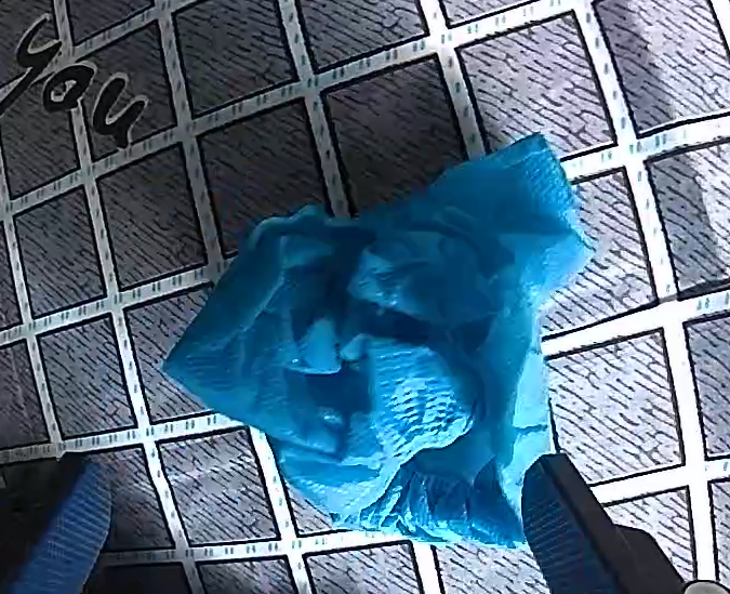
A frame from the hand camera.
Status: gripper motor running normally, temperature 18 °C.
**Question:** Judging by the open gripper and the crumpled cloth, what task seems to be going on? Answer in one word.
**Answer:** Grasping

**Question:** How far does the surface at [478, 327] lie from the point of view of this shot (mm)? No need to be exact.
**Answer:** Around 130 mm

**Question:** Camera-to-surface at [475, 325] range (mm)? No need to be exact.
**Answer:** Around 131 mm

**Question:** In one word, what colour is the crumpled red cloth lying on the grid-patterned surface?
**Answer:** Blue

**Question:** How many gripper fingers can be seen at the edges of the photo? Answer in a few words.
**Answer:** Two gripper fingers

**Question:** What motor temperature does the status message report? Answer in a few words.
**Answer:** 18 °C

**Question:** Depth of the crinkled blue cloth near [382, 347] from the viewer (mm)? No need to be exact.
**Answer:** Around 130 mm

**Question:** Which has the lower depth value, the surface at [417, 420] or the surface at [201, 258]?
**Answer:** The surface at [417, 420]

